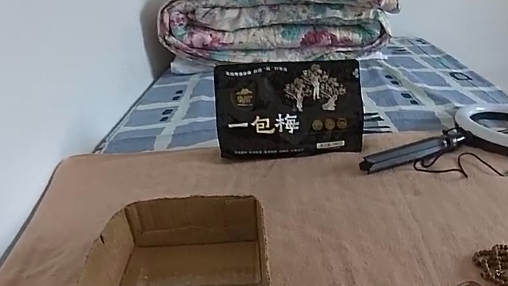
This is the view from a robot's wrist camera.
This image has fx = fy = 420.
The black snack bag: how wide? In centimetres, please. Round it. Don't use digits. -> fifteen centimetres
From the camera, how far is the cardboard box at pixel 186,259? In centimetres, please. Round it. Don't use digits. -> forty-six centimetres
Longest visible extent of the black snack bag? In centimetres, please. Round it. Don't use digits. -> twenty-three centimetres
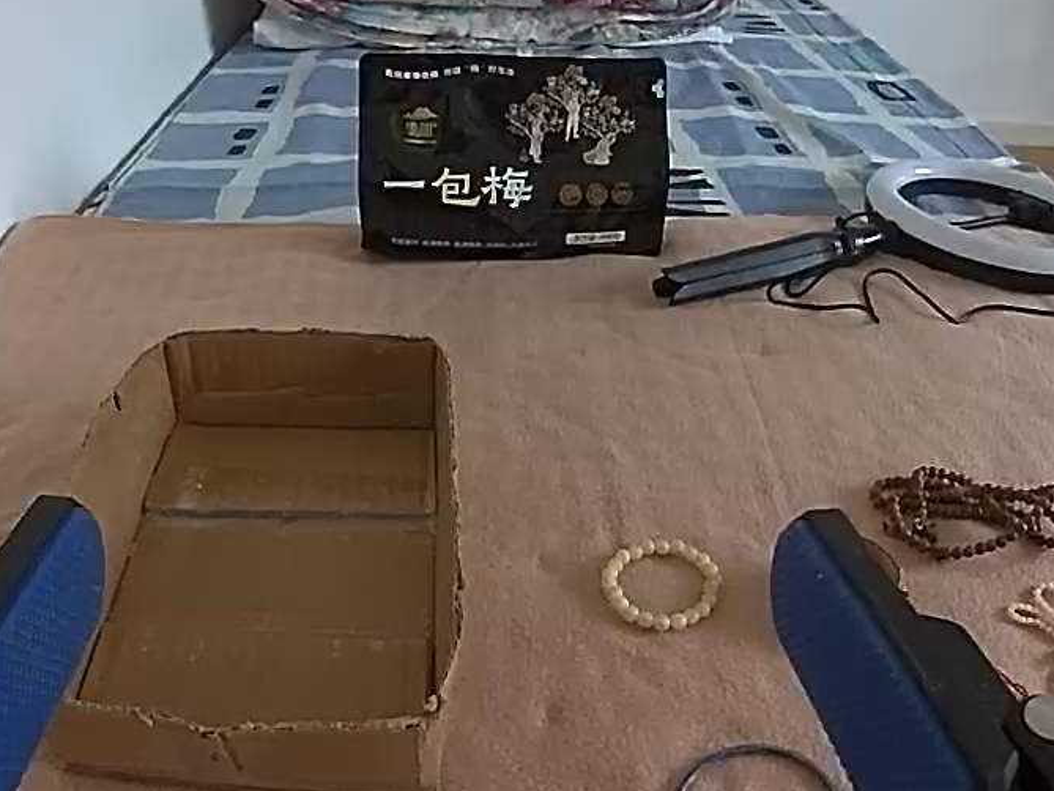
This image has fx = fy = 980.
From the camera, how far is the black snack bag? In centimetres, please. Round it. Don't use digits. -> seventy-two centimetres
